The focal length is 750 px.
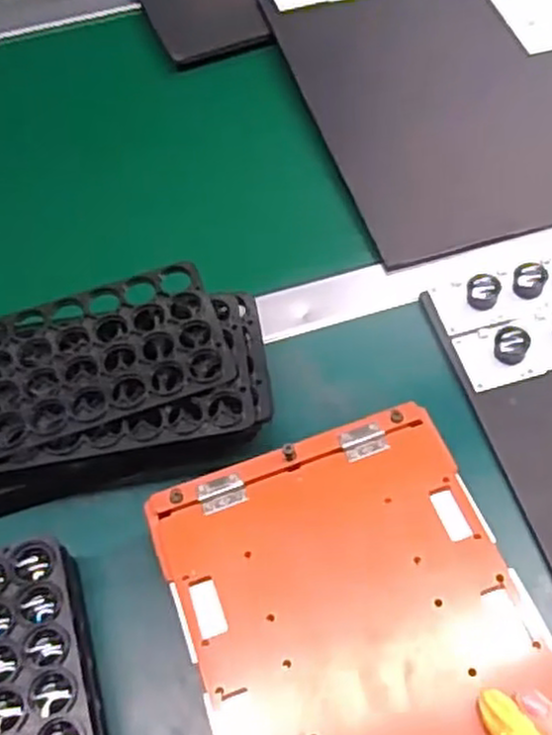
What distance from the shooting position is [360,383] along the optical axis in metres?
0.489

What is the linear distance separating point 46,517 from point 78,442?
56mm

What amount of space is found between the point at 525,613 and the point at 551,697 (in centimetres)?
4.2

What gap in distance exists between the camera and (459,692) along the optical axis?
33.3 cm

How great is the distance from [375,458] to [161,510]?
0.397 ft

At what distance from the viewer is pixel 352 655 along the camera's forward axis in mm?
350

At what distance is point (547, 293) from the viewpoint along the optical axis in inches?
19.87

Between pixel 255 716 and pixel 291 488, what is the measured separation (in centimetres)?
11.8

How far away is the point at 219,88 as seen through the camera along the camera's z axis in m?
0.764

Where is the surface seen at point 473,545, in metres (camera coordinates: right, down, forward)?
(0.102, 0.092, 0.376)

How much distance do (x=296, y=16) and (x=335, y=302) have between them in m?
0.334

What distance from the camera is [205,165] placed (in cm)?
80.2

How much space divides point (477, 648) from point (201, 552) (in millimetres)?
147

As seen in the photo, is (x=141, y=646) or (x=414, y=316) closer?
(x=141, y=646)

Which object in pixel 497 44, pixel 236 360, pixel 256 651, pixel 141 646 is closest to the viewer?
pixel 256 651

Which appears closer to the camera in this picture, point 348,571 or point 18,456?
point 348,571

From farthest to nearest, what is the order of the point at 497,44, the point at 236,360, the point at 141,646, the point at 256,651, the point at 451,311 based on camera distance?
the point at 497,44 → the point at 451,311 → the point at 236,360 → the point at 141,646 → the point at 256,651

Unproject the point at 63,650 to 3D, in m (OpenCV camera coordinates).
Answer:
(-0.105, 0.141, 0.368)

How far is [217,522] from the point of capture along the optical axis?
0.397 meters

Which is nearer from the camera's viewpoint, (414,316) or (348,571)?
(348,571)

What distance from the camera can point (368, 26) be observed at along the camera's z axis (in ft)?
2.346

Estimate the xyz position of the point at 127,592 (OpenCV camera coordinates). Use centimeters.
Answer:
(-8.4, 12.8, 42.1)

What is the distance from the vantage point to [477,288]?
497mm
